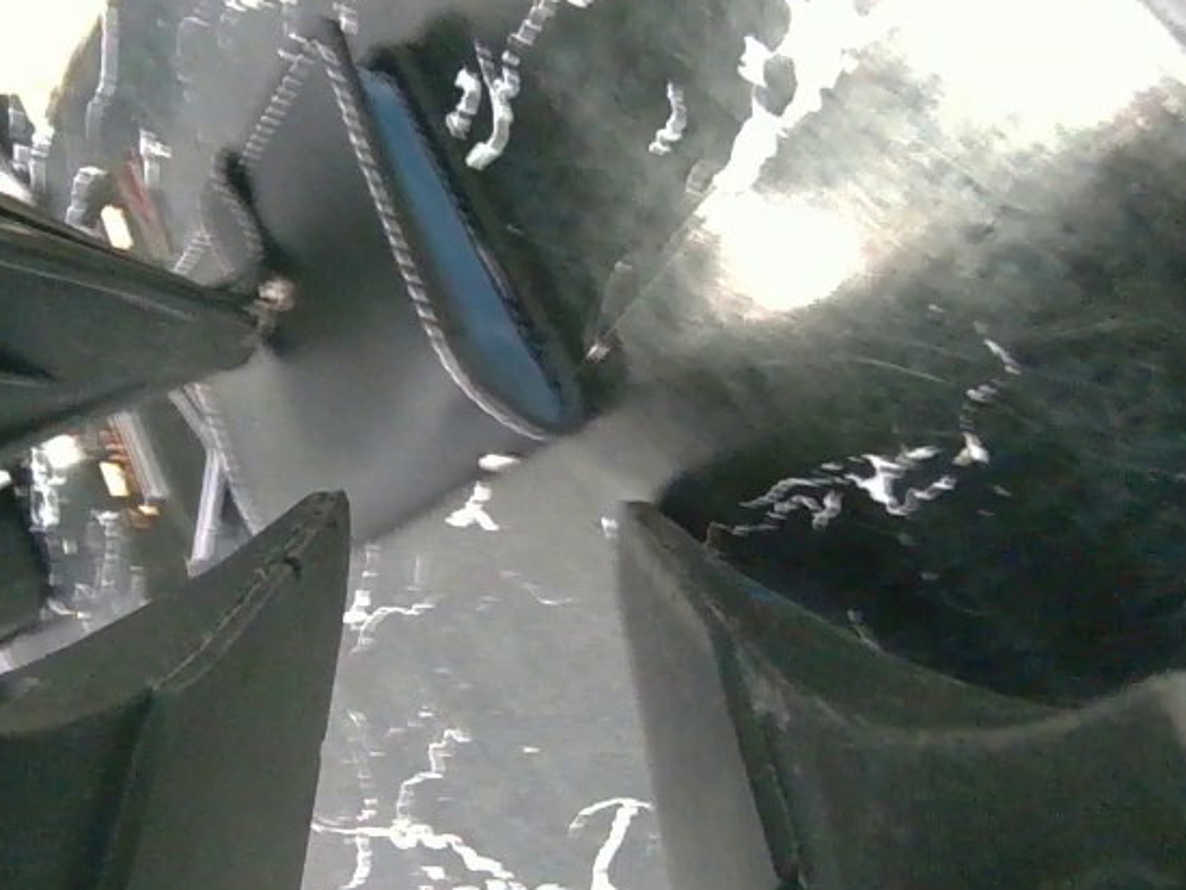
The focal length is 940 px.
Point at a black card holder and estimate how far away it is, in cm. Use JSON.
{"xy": [406, 382], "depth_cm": 15.9}
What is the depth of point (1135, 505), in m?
0.097
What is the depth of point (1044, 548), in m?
0.105
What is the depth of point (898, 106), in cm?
10.2
